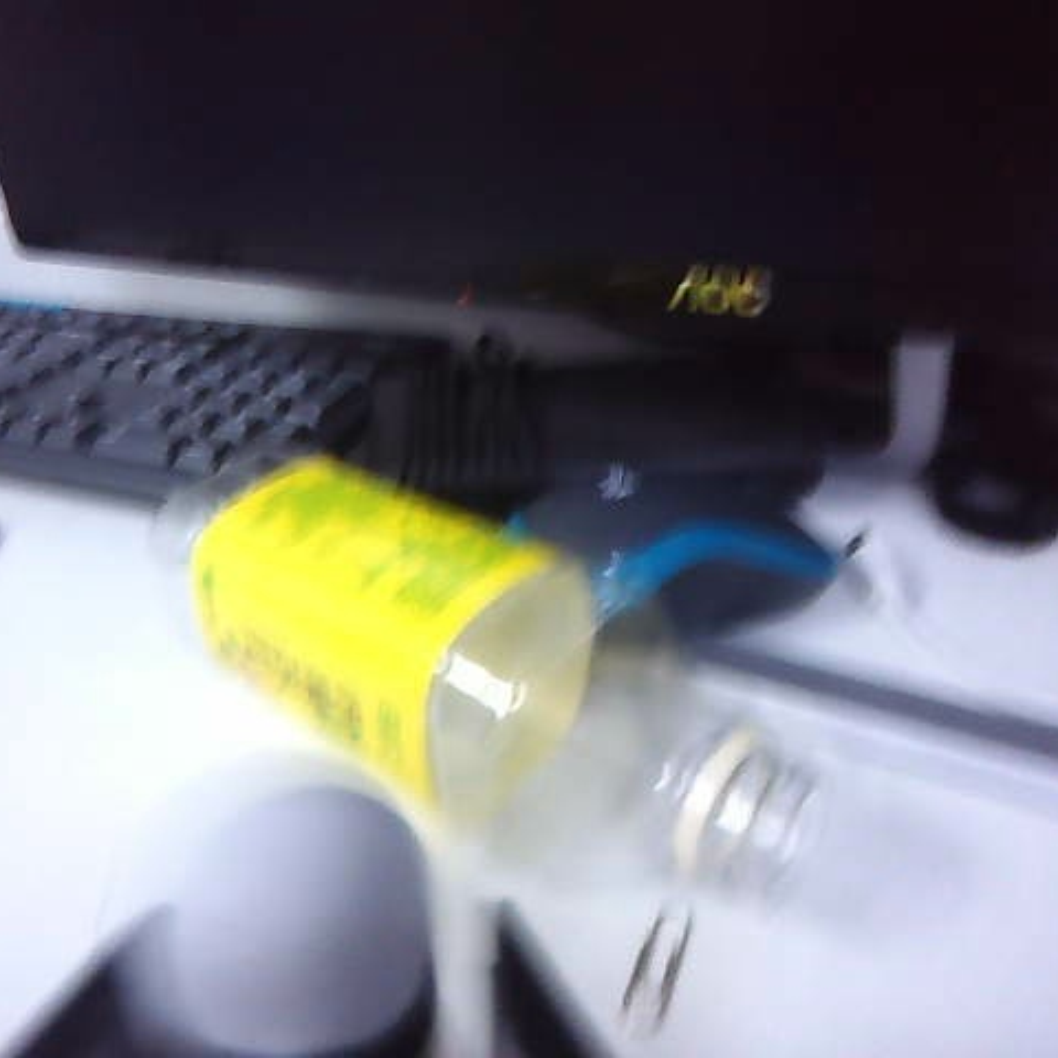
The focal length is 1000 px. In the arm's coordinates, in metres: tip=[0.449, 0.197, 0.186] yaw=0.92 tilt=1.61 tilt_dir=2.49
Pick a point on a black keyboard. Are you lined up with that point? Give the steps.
Black keyboard: pixel (137, 406)
Spot straight below the gripper: below the image
Error right in the image ≈ -0.115 m
Error up in the image ≈ 0.293 m
Image right, in the arm's axes = (cos(yaw), sin(yaw)) = (cos(0.92), sin(0.92)) = (0.606, 0.796)
Image up, in the arm's axes = (-sin(yaw), cos(yaw)) = (-0.796, 0.606)
Move = error right × image right + error up × image up = -0.115 × (0.606, 0.796) + 0.293 × (-0.796, 0.606) = (-0.303, 0.086) m
New position = tip + move = (0.449, 0.197) + (-0.303, 0.086) = (0.146, 0.283) m
Length of the move = √((-0.303)² + 0.086²) = 0.315 m
Lined up (within 0.02 m)? 0.315 ≥ 0.02, so no
